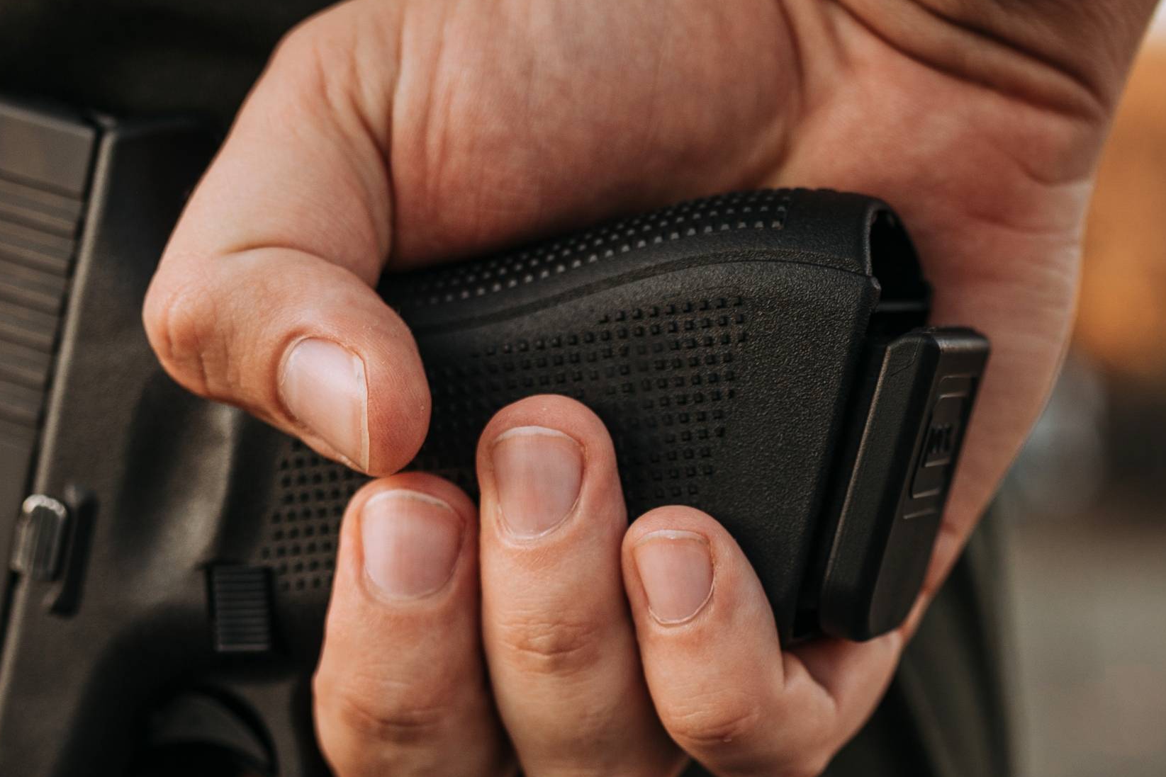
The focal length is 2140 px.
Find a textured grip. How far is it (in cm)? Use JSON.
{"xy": [647, 361], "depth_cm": 24.8}
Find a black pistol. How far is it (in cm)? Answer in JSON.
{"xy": [227, 564], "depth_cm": 26.3}
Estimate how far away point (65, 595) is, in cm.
27.0
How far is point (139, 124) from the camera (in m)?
0.258
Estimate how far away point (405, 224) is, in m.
0.260
